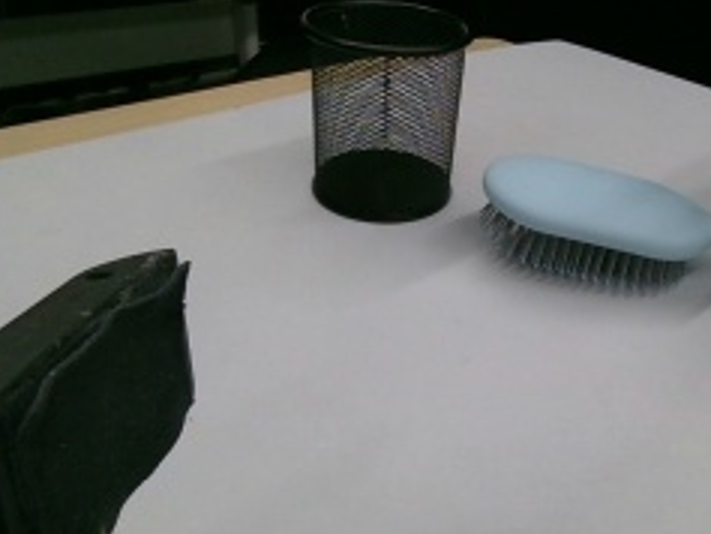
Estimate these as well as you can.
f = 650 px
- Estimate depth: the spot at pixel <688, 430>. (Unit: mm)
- approximately 239 millimetres
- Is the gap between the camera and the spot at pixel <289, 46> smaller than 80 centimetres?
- no
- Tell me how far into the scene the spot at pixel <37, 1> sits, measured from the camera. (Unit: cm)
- approximately 172.7 centimetres
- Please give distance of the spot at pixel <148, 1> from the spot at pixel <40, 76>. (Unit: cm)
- approximately 42.7 centimetres
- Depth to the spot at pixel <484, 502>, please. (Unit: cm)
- approximately 21.5 centimetres
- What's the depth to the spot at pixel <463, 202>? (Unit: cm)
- approximately 38.9 centimetres
